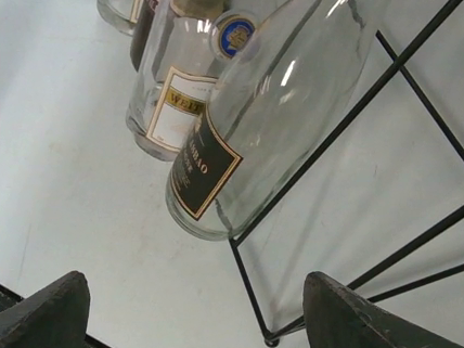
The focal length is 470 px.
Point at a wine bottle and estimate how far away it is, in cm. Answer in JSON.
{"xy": [282, 90], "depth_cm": 27.9}
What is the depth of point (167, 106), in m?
0.369
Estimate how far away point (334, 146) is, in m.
0.412
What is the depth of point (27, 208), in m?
0.527
